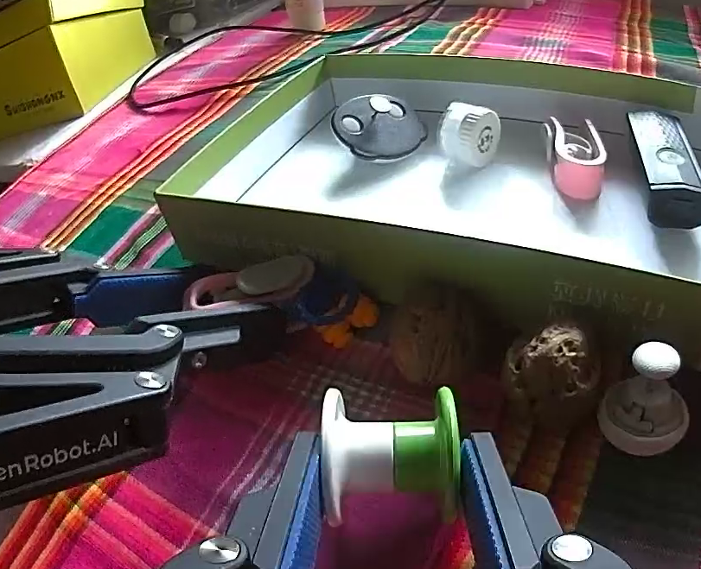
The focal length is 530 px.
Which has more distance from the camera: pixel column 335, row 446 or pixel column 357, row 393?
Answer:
pixel column 357, row 393
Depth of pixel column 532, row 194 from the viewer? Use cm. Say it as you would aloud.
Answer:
twenty-one centimetres
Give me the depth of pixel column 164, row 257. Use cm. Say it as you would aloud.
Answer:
twenty-three centimetres
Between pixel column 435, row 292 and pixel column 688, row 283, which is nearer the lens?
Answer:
pixel column 688, row 283
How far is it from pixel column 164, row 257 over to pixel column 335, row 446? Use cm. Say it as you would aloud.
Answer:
fifteen centimetres
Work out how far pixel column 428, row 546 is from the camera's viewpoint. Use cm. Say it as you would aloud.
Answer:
twelve centimetres
